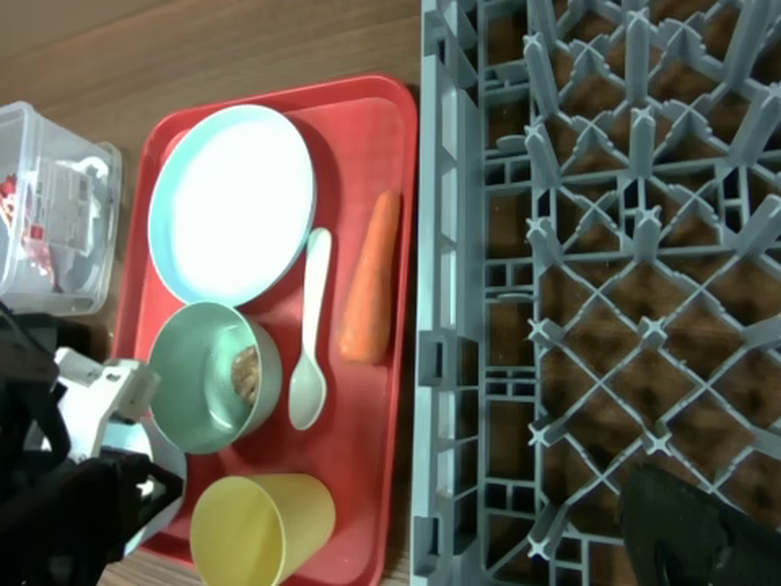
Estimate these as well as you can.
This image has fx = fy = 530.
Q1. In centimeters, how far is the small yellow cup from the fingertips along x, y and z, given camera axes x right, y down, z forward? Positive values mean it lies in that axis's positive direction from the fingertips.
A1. -8.3, 11.5, 26.5

